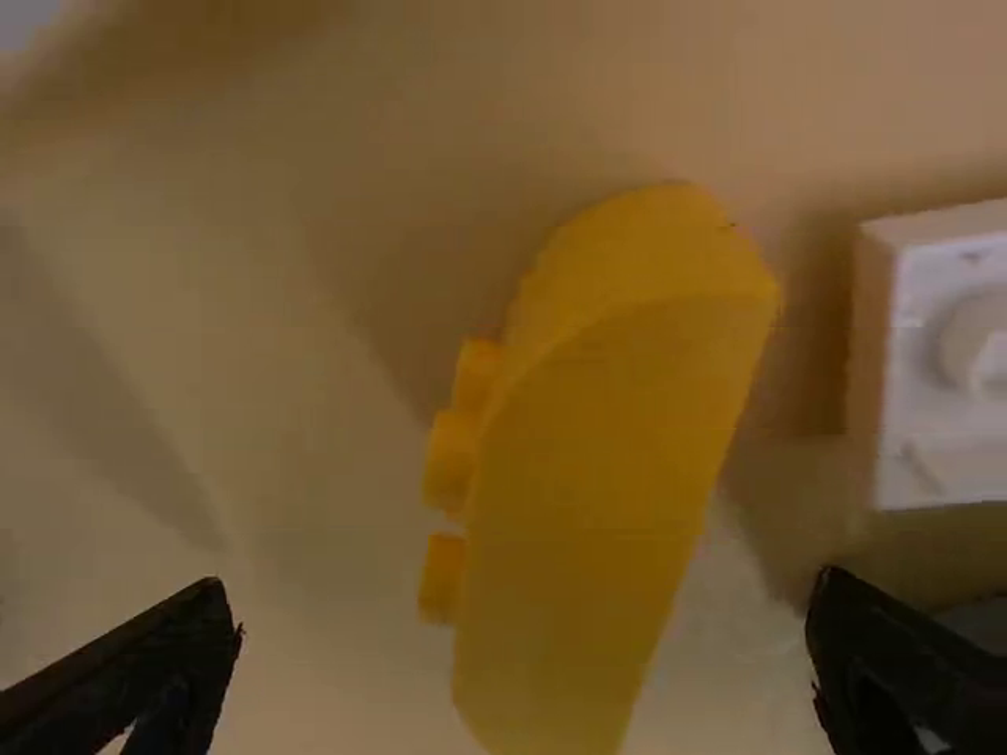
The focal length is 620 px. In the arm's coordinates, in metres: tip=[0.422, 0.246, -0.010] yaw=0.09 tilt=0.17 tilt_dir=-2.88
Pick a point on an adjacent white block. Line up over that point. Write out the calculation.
Adjacent white block: pixel (944, 368)
Spot straight below the gripper: (520, 606)
Offset right in the picture: about 0.046 m
Offset up in the picture: about 0.046 m
Picture right, in the arm's axes = (cos(yaw), sin(yaw)) = (cos(0.09), sin(0.09)) = (0.996, 0.090)
Picture up, in the arm's axes = (-sin(yaw), cos(yaw)) = (-0.090, 0.996)
Move = offset right * picture right + offset up * picture up = 0.046 * (0.996, 0.090) + 0.046 * (-0.090, 0.996) = (0.042, 0.050) m
Target = tip + move = (0.422, 0.246) + (0.042, 0.050) = (0.464, 0.296) m
Length of the move = sqrt(0.042^2 + 0.050^2) = 0.065 m
Lined up before moving (within 0.02 m)? 0.065 >= 0.02, so no
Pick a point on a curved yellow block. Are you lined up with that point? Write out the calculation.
Curved yellow block: pixel (606, 486)
Spot straight below the gripper: (520, 606)
Offset right in the picture: about 0.012 m
Offset up in the picture: about 0.042 m
Picture right, in the arm's axes = (cos(yaw), sin(yaw)) = (cos(0.09), sin(0.09)) = (0.996, 0.090)
Picture up, in the arm's axes = (-sin(yaw), cos(yaw)) = (-0.090, 0.996)
Move = offset right * picture right + offset up * picture up = 0.012 * (0.996, 0.090) + 0.042 * (-0.090, 0.996) = (0.008, 0.043) m
Target = tip + move = (0.422, 0.246) + (0.008, 0.043) = (0.430, 0.289) m
Length of the move = sqrt(0.008^2 + 0.043^2) = 0.044 m
Lined up (within 0.02 m)? 0.044 >= 0.02, so no
